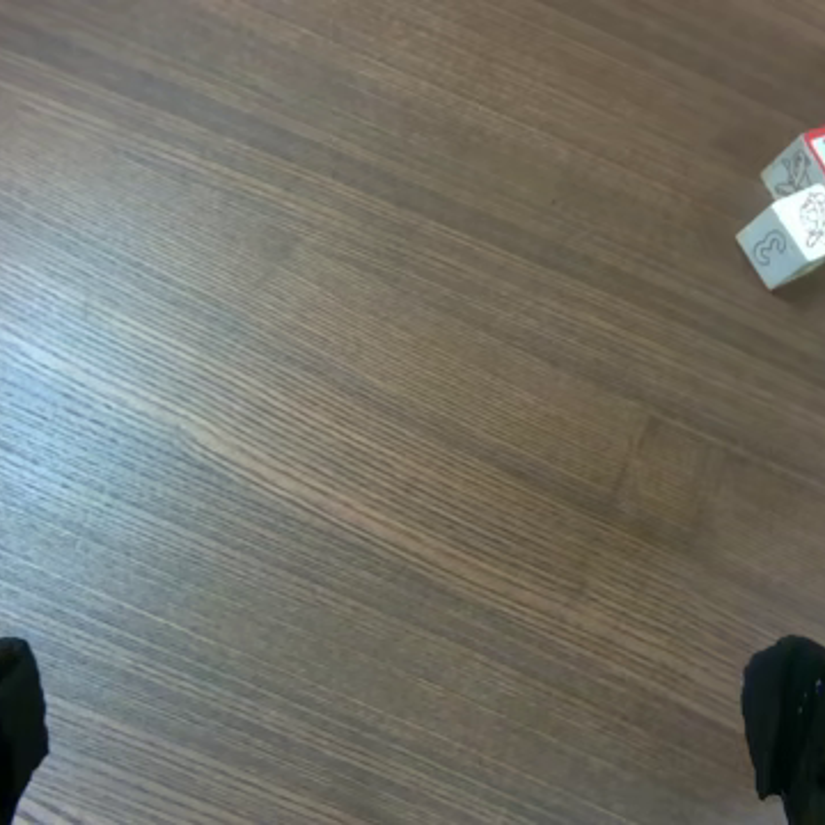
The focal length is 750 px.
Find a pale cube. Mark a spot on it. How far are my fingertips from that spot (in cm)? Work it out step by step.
Where the fingertips would meet: pixel (400, 678), depth ≈ 9.5 cm
Pale cube: pixel (800, 230), depth ≈ 31.3 cm
Ahead = object depth - fingertip depth = 31.3 - 9.5 = 21.8 cm
Right of the fingertips ≈ 16.7 cm
Down from the fingertips ≈ -11.2 cm
Straight-line distance = √(ahead² + right² + down²) = √(21.8² + 16.7² + (-11.2)²) = 29.7 cm
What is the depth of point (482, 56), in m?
0.349
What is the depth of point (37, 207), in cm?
29.1
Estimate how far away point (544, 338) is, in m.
0.311
